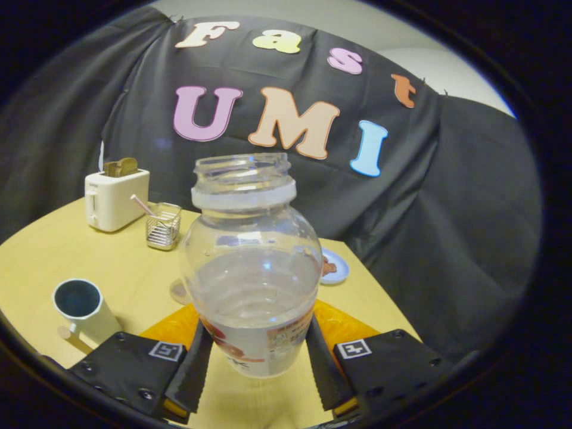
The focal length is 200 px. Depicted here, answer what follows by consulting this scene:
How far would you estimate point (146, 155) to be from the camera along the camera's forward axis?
2.322 ft

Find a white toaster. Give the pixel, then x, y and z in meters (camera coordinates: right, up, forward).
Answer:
(114, 196), at (-0.435, 0.061, 0.358)

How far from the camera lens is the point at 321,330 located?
0.092 metres

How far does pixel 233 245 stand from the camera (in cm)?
7.3

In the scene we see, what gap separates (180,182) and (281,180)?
0.845 metres

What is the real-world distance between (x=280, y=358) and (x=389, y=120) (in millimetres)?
1053

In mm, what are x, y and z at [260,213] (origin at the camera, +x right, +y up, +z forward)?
(-10, 1, 76)

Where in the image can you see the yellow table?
[55, 255]

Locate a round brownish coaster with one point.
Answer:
(179, 292)

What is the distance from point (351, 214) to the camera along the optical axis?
33.90 inches

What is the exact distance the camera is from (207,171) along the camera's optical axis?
0.071 meters

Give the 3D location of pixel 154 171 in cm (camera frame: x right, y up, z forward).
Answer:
(-60.3, 23.8, 73.8)

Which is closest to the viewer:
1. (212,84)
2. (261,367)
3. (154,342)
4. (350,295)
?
(154,342)

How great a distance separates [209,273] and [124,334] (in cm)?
6.7

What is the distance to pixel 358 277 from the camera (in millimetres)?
567

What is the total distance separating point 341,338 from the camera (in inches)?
3.20

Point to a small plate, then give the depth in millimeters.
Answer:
[342, 273], 529 millimeters

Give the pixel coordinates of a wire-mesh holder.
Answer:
(162, 224)

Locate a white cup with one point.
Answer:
(82,307)

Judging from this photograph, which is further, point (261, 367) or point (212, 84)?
point (212, 84)

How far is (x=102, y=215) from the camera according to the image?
0.340 metres

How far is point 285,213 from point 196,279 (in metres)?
0.051

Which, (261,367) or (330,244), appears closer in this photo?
(261,367)
